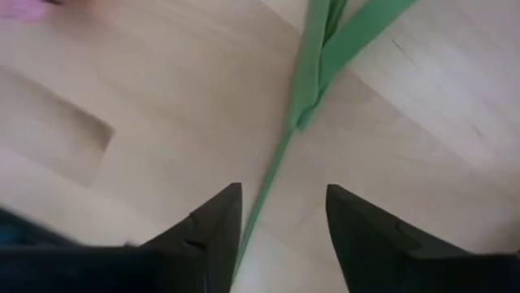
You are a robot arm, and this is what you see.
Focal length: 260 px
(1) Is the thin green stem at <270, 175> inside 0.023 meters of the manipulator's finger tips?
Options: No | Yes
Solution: No
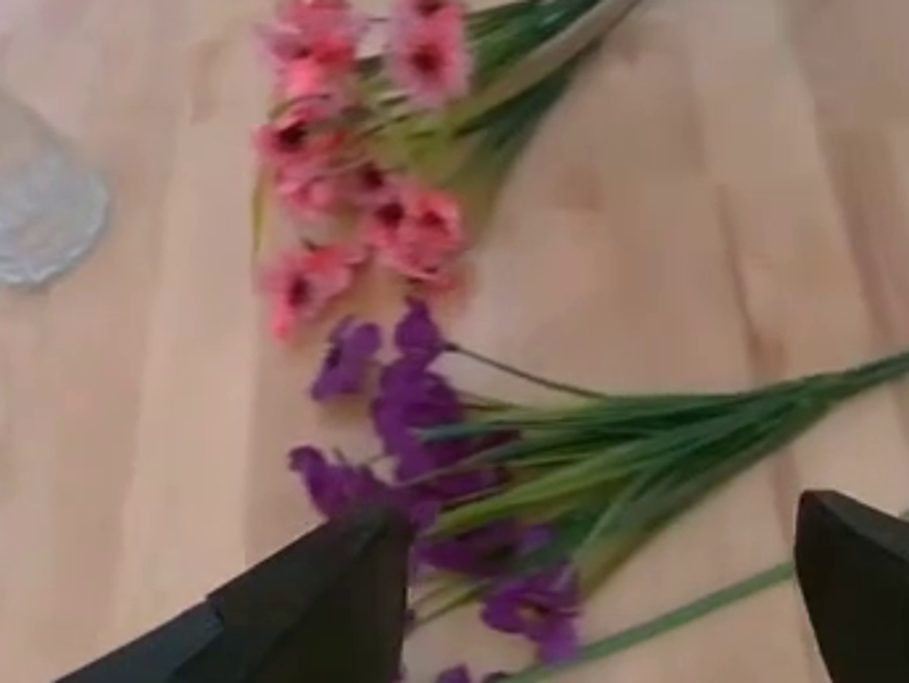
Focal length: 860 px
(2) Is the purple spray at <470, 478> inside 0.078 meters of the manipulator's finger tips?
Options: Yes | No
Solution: No
